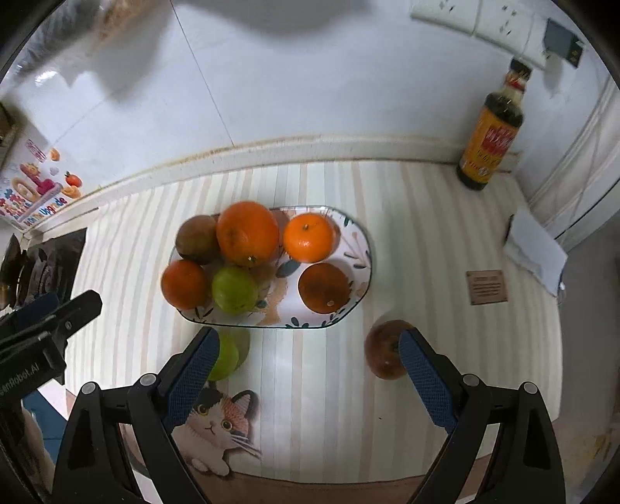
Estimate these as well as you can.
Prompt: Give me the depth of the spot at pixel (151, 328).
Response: Its depth is about 11.6 inches.

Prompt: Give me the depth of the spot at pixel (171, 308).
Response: Its depth is about 11.9 inches.

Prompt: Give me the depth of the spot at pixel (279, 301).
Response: Its depth is about 11.1 inches.

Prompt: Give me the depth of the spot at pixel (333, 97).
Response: Its depth is about 10.5 inches.

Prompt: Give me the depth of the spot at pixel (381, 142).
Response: Its depth is about 12.9 inches.

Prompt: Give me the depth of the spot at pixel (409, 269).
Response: Its depth is about 11.3 inches.

